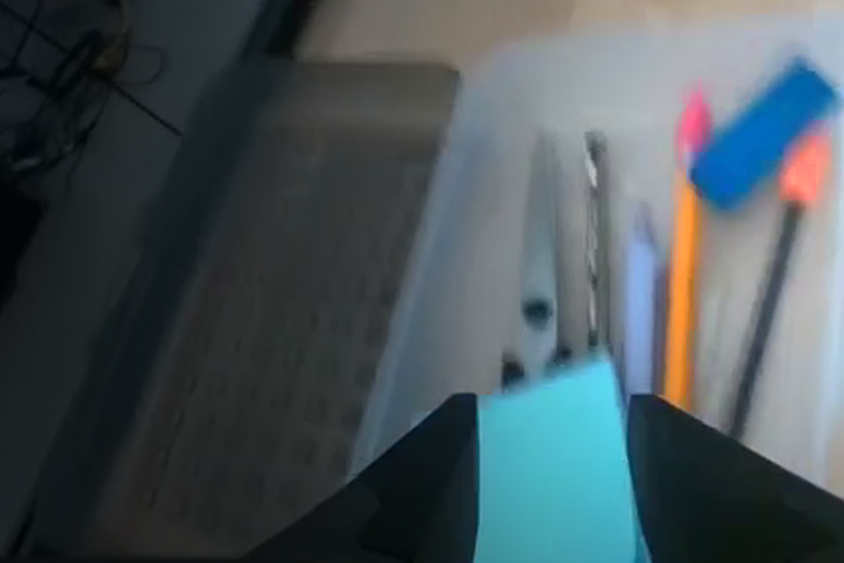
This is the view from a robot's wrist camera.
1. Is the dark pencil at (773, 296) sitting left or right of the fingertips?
Right.
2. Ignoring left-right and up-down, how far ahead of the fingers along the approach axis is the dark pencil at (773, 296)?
96mm.
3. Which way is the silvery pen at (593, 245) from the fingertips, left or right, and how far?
24mm to the right.
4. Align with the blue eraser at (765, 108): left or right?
Right.
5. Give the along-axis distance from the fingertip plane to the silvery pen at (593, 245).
130mm.
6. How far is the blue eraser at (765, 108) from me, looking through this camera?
208mm.
